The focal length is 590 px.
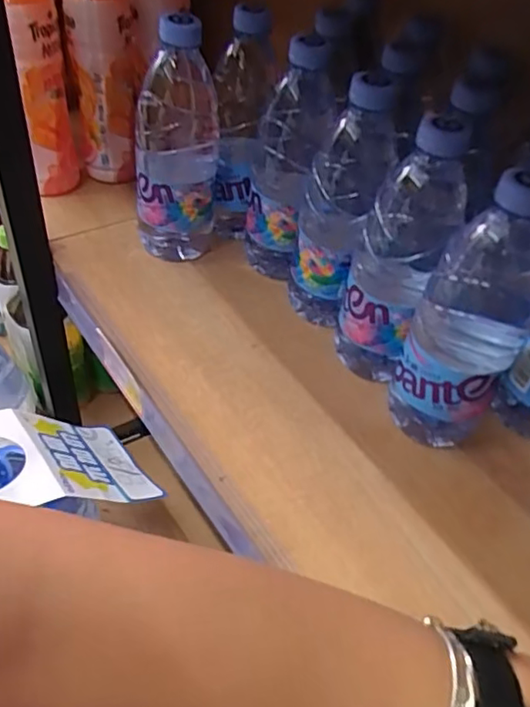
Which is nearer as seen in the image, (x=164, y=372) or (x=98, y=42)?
(x=164, y=372)

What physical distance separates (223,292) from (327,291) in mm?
105

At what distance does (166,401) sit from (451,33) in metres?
0.382

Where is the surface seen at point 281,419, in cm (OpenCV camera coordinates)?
(1.3, 5.0, 45.1)

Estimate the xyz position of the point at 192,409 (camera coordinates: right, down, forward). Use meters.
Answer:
(-0.055, 0.043, 0.450)

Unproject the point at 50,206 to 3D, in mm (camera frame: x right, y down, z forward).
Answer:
(-224, -153, 622)

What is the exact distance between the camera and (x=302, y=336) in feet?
1.696

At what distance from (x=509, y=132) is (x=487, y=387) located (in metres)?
0.211

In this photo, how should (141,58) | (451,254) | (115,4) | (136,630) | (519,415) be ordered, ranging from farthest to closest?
(141,58)
(115,4)
(519,415)
(451,254)
(136,630)

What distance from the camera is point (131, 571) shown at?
19.7 centimetres

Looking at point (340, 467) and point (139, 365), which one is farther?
point (139, 365)

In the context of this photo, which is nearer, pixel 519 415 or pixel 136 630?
pixel 136 630

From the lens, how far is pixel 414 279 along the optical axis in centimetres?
40.9

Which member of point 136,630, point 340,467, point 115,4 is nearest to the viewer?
point 136,630

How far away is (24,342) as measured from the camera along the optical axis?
0.756 meters

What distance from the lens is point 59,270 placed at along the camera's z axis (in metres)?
0.547

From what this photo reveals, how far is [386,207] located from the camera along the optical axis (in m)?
0.414

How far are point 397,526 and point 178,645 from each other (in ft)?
0.746

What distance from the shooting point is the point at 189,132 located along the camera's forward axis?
496 millimetres

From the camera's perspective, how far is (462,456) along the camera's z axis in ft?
1.446

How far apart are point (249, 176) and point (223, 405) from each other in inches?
8.66

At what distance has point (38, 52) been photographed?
1.721ft

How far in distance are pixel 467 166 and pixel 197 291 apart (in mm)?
248
